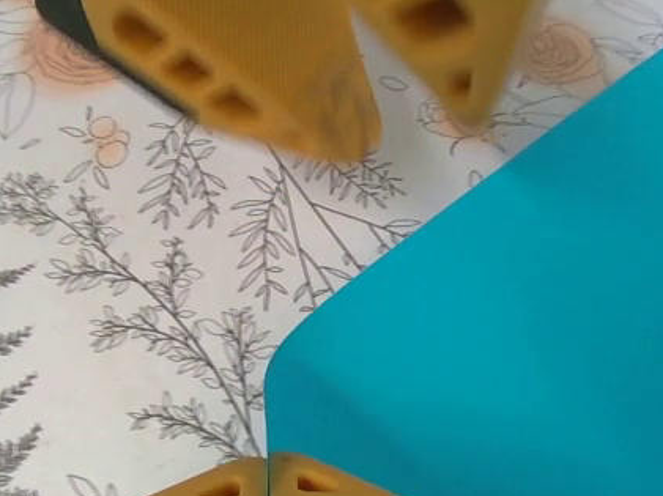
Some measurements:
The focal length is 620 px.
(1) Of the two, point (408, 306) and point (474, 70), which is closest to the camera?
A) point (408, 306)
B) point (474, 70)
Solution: B
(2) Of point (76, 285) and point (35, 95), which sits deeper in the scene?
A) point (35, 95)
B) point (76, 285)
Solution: A
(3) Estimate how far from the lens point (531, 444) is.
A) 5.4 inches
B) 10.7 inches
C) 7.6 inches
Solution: A
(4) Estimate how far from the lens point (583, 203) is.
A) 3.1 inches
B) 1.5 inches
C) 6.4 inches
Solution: C
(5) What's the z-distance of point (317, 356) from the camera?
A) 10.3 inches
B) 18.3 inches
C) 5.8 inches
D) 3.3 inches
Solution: C
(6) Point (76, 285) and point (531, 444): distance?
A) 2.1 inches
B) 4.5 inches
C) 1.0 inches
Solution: B
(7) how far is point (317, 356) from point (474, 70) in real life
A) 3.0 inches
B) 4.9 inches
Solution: A
